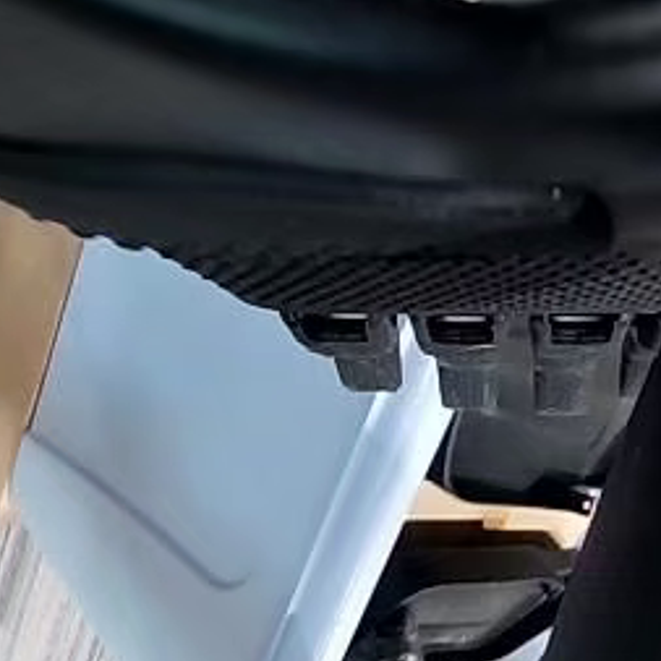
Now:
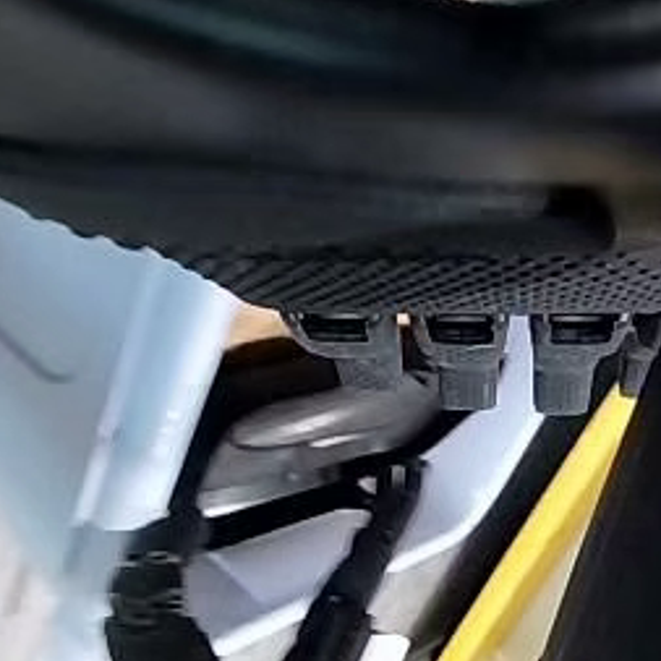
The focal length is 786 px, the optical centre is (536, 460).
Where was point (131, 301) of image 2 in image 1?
[308, 519]
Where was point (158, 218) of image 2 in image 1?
on the gripper
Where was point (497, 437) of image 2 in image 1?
hidden
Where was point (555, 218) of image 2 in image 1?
on the gripper
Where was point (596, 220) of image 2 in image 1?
on the gripper
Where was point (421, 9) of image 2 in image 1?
on the gripper
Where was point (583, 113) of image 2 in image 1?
on the gripper
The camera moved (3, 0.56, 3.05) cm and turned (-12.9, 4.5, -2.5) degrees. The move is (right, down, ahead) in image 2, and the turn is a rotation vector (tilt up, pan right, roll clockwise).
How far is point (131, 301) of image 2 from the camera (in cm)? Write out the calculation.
Match in image 1: (308, 519)
Lens distortion: small
Without the rotation = (308, 519) rotated by (12.9, -4.5, 2.5) degrees = (238, 328)
Disparity in x = 238 − 131 = 107 px
Pixels from centre = 238 − 536 = -298 px
Depth = (focal length × move right − pixels from centre × move ahead) / disparity = (786 × 3 − (-298) × 3.05) / 107 = (2358 − (-908.9)) / 107 = 3266.9 / 107 = 30.5 cm
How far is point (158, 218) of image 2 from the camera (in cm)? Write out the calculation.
Match in image 1: it moves with the camera, so can't triangulate
Depth by eye ≈ 6.2 cm
